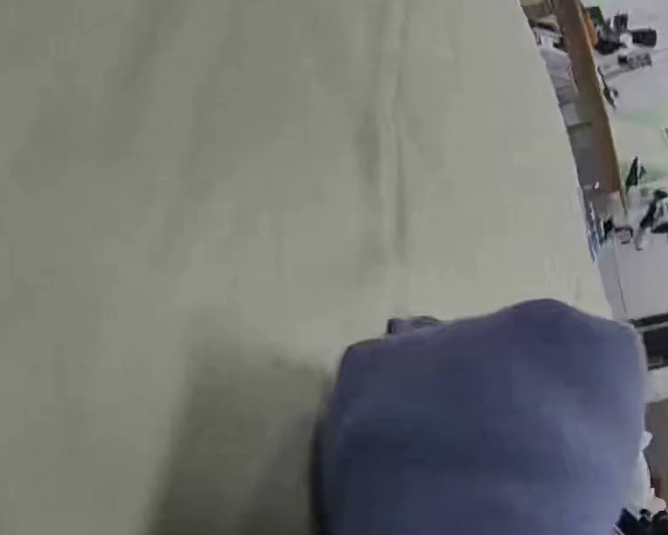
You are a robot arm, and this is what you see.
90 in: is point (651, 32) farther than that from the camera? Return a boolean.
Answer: True
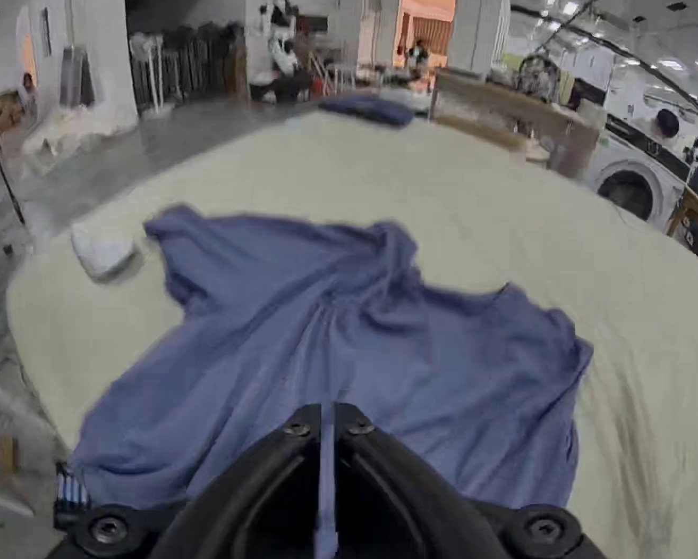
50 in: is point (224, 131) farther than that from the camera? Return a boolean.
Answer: True
